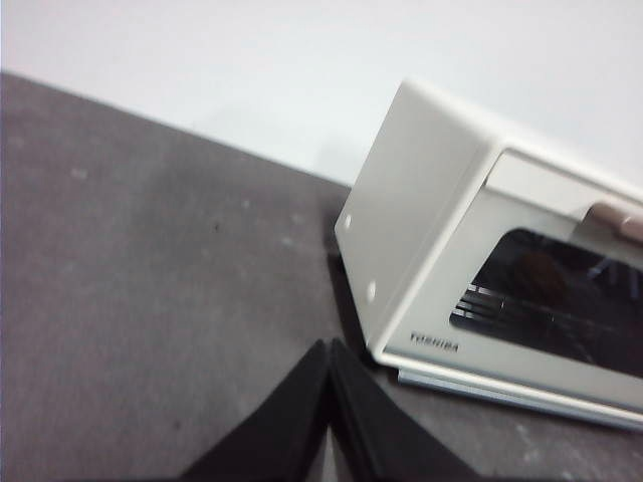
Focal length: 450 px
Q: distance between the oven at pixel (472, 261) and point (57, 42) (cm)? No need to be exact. 63
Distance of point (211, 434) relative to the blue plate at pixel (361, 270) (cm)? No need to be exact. Blue plate not visible.
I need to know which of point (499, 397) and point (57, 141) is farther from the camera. point (57, 141)
